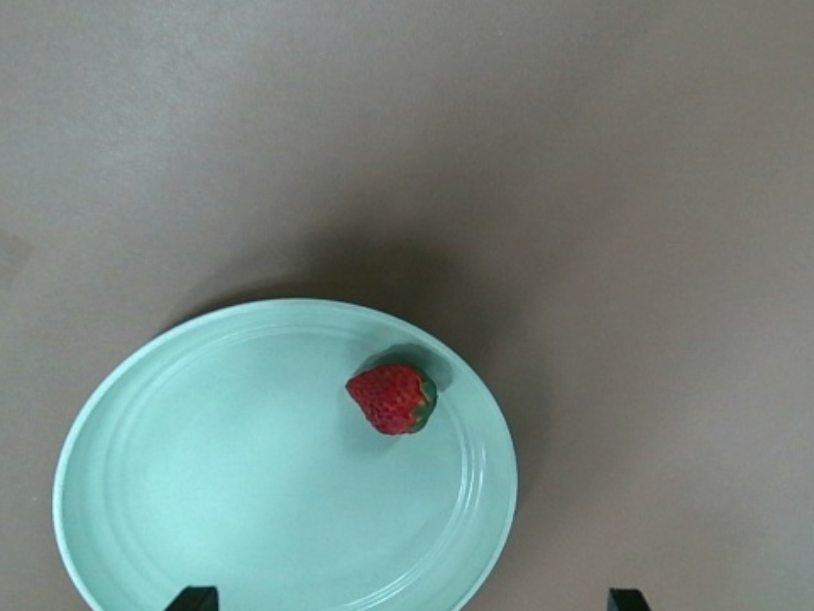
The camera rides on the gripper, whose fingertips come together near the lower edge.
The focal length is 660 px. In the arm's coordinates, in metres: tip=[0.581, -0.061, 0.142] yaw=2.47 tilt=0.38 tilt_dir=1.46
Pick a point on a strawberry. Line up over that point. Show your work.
Strawberry: pixel (393, 398)
Spot straight below the gripper: (370, 387)
Offset right in the image ~ 0.009 m
Offset up in the image ~ -0.003 m
Image right, in the arm's axes = (cos(yaw), sin(yaw)) = (cos(2.47), sin(2.47)) = (-0.783, 0.622)
Image up, in the arm's axes = (-sin(yaw), cos(yaw)) = (-0.622, -0.783)
Move = offset right * image right + offset up * image up = 0.009 * (-0.783, 0.622) + (-0.003) * (-0.622, -0.783) = (-0.005, 0.008) m
New position = tip + move = (0.581, -0.061) + (-0.005, 0.008) = (0.576, -0.053) m
Length of the move = sqrt((-0.005)**2 + 0.008**2) = 0.009 m
Already lined up (within 0.02 m)? 0.009 < 0.02, so yes
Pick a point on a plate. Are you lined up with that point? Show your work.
Plate: pixel (232, 515)
Spot straight below the gripper: (370, 387)
Offset right in the image ~ -0.068 m
Offset up in the image ~ -0.068 m
Image right, in the arm's axes = (cos(yaw), sin(yaw)) = (cos(2.47), sin(2.47)) = (-0.783, 0.622)
Image up, in the arm's axes = (-sin(yaw), cos(yaw)) = (-0.622, -0.783)
Move = offset right * image right + offset up * image up = -0.068 * (-0.783, 0.622) + (-0.068) * (-0.622, -0.783) = (0.096, 0.011) m
New position = tip + move = (0.581, -0.061) + (0.096, 0.011) = (0.677, -0.050) m
Length of the move = sqrt(0.096**2 + 0.011**2) = 0.097 m
Lined up (within 0.02 m)? 0.097 >= 0.02, so no
